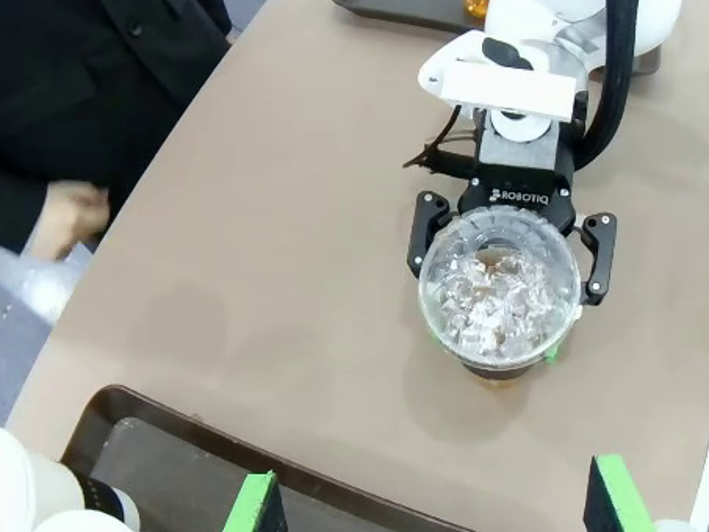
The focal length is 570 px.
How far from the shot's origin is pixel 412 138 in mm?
551

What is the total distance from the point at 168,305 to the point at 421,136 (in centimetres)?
29.2

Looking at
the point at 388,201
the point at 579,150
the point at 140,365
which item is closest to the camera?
the point at 579,150

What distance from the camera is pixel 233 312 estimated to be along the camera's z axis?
1.604ft

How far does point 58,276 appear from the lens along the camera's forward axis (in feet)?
5.26

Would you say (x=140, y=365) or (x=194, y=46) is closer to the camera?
(x=140, y=365)

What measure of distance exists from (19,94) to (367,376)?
17.91 inches

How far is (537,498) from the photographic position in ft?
1.27

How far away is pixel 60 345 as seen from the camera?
0.50 metres

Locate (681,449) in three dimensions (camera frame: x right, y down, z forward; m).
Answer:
(0.263, 0.143, 0.385)

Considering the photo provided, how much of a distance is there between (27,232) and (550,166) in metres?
0.54

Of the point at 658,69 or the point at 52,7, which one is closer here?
the point at 52,7

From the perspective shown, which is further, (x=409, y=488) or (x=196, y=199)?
(x=196, y=199)

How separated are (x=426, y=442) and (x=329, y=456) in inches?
3.00

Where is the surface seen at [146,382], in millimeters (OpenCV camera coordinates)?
(-184, 101, 470)

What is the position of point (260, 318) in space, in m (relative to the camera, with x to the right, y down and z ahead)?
(-0.081, 0.045, 0.484)

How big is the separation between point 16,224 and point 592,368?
60.0cm

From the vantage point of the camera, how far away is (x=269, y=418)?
44.2 cm

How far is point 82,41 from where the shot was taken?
1.679 feet

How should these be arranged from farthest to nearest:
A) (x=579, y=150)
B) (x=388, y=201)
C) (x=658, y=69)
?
(x=658, y=69), (x=388, y=201), (x=579, y=150)

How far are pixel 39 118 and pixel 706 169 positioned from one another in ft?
2.29

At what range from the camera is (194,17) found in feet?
1.99

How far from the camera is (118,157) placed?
624 mm
